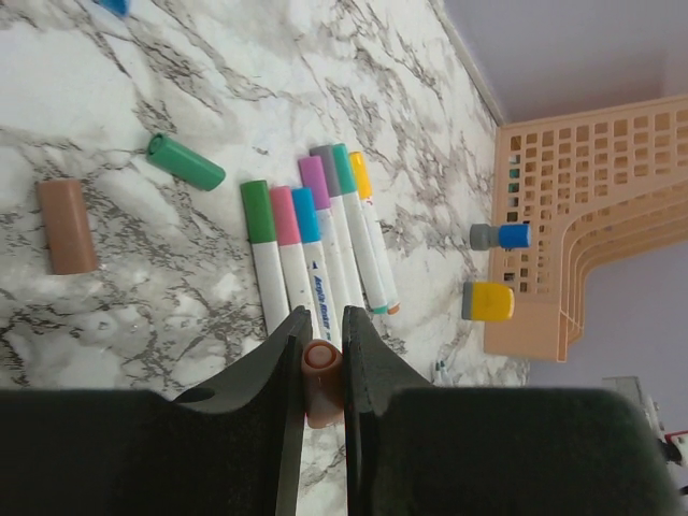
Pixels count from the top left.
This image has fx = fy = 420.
| distance camera to the yellow block seen at column 486, row 302 | 463 mm |
| the blue cylinder seen at column 504, row 237 distance from lens | 478 mm |
| the loose green cap seen at column 184, row 161 camera range | 169 mm |
| pixel column 331, row 77 distance from lens | 266 mm |
| depth of pixel column 361, row 391 | 76 mm |
| viewer distance to the loose tan cap seen at column 67, row 227 | 134 mm |
| depth order the orange-brown pen cap seen at column 321, row 375 vs pixel column 550, row 352 - farther | pixel column 550, row 352 |
| Euclidean distance the blue cylinder seen at column 504, row 237 to pixel column 28, row 376 | 450 mm |
